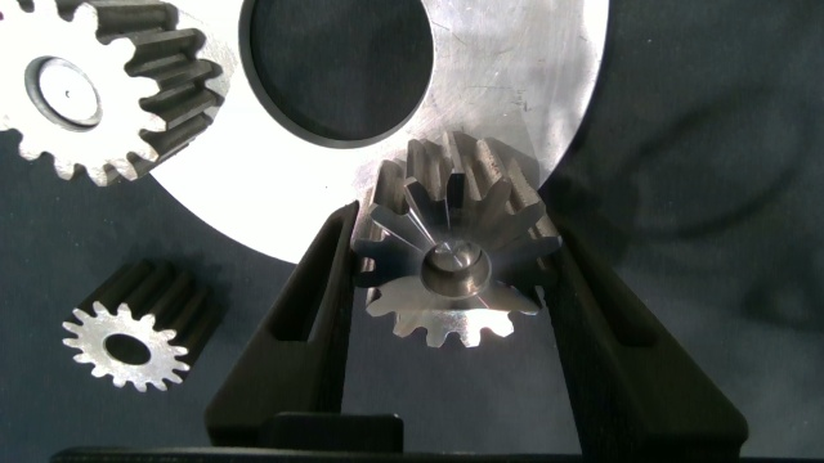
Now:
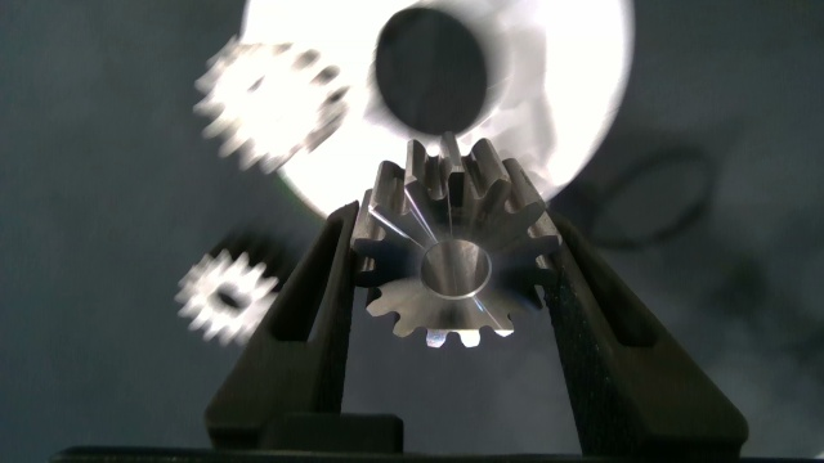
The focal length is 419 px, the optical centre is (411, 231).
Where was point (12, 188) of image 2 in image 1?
out of view
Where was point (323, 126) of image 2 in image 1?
[174, 127]
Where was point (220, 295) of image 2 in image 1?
[114, 346]
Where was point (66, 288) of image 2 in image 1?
out of view
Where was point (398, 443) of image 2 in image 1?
on the gripper
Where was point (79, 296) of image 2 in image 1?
out of view
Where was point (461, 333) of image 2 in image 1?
on the gripper
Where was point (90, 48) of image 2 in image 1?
out of view
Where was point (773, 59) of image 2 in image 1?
out of view
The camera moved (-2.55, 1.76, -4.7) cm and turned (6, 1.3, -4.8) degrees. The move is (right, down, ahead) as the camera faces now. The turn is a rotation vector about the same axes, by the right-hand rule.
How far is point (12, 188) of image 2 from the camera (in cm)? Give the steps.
Match in image 1: out of view, so can't triangulate
Estimated depth ≈ 19.5 cm
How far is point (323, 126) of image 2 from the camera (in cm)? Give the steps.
Match in image 1: (174, 127)
Lens distortion: small
Corrected for the turn = (174, 127) rotated by (-6, -1.3, 4.8) degrees = (175, 152)
Disparity in x = 175 − 323 = -148 px
Pixels from centre = 175 − 411 = -236 px
Depth = (focal length × move right − pixels from centre × move ahead) / disparity = (419 × (-2.55) − (-236) × (-4.7)) / (-148) = (-1068.45 − 1109.2) / (-148) = -2177.65 / (-148) = 14.7 cm
